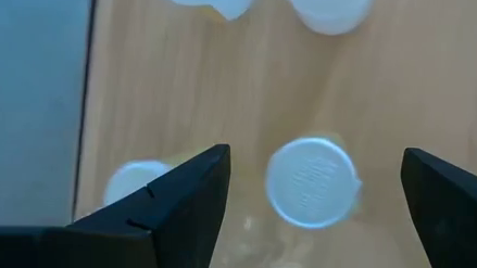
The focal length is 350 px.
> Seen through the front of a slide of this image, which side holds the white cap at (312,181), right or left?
right
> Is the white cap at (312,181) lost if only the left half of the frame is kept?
yes
